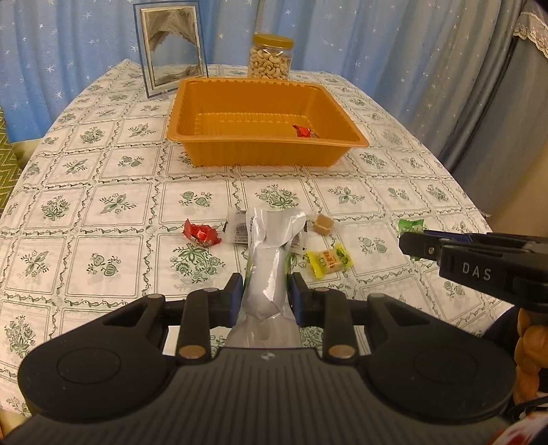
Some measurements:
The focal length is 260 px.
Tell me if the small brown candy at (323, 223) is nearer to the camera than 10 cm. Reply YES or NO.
NO
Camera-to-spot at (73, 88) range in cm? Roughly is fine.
63 cm
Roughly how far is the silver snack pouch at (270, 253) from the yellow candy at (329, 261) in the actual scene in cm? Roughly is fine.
12 cm
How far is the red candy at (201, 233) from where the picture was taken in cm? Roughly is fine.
24 cm
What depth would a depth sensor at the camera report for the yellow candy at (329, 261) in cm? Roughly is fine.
25 cm
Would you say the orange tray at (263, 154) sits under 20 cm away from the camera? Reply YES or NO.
NO
